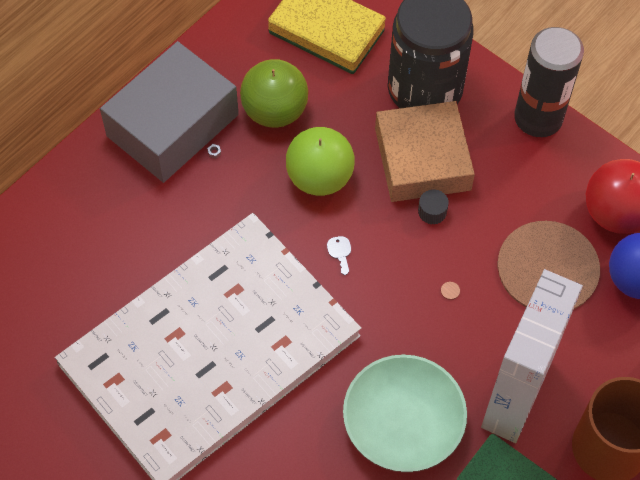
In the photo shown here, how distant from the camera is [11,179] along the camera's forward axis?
1.691 meters

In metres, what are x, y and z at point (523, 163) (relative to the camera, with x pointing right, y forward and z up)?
(0.216, 1.459, 0.081)

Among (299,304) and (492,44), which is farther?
(492,44)

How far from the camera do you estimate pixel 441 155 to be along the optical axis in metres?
1.422

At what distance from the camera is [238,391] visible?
4.315ft

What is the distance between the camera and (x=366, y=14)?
1516 mm

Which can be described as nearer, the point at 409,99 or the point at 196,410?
the point at 196,410

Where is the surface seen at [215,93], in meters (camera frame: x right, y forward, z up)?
(-0.109, 1.430, 0.153)

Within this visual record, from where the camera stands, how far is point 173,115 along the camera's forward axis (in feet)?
4.650

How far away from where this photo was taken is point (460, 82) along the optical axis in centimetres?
144.5

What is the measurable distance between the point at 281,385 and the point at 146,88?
35.0cm

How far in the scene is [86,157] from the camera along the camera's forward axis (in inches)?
57.43

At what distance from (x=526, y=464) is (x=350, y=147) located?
14.56 inches

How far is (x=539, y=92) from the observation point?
1398 mm

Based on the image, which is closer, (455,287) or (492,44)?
(455,287)

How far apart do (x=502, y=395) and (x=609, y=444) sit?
103mm

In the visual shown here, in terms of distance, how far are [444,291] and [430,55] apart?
0.783 ft
